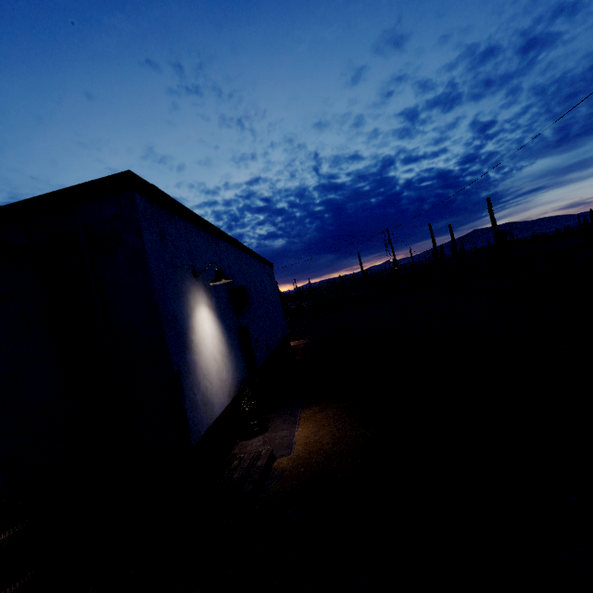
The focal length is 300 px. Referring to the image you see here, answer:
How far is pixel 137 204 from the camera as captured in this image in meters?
4.58

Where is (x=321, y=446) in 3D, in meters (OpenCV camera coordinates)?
(0.43, 2.64, 5.23)

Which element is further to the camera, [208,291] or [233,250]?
[233,250]

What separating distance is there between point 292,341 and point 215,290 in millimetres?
13255

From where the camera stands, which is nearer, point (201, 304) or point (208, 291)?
point (201, 304)

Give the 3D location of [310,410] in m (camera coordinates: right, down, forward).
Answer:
(0.34, 2.69, 6.97)

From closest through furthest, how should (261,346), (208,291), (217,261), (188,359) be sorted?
(188,359) < (208,291) < (217,261) < (261,346)

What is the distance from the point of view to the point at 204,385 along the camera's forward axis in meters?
5.36

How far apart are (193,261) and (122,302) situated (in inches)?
75.6

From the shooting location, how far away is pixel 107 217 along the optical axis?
454cm

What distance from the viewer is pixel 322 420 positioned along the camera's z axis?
6.33 metres

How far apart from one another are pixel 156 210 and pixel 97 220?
2.95 feet

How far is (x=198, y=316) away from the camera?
583cm

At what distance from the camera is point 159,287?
465 centimetres

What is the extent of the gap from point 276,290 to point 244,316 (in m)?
8.33

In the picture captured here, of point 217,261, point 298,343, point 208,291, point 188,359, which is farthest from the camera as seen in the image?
point 298,343

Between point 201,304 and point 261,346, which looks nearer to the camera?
point 201,304

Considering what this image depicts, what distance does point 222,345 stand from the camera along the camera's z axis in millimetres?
6750

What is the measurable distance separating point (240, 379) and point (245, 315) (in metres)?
2.36

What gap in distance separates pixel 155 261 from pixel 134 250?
324 millimetres

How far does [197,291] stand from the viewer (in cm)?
607

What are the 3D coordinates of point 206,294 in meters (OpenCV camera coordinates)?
(-1.97, -0.05, 6.48)

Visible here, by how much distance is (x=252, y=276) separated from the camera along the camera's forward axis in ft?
38.2
